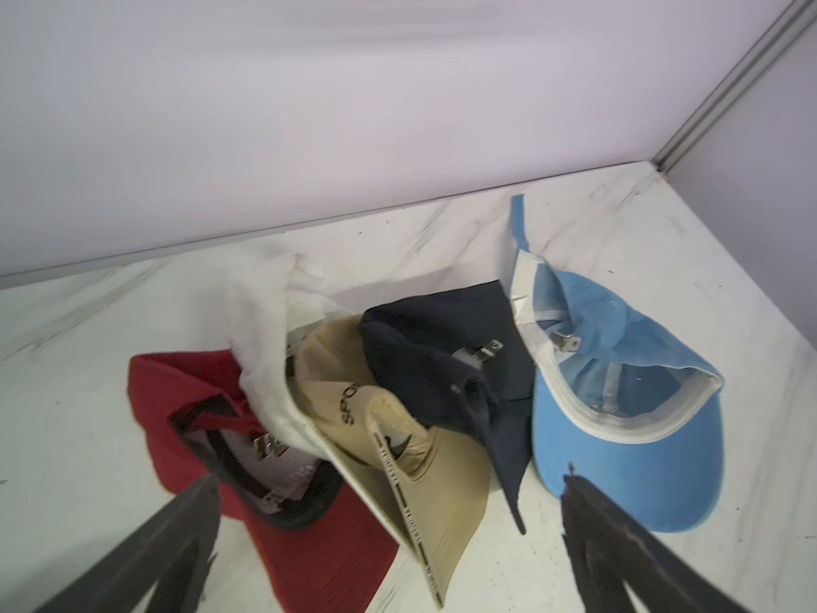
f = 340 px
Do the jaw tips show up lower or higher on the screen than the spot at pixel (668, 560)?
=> higher
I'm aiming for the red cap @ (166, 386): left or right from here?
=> left
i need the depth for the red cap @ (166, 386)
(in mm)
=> 231
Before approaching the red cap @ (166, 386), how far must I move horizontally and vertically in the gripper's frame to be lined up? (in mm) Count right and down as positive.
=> (-153, 64)
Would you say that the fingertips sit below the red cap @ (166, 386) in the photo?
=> yes
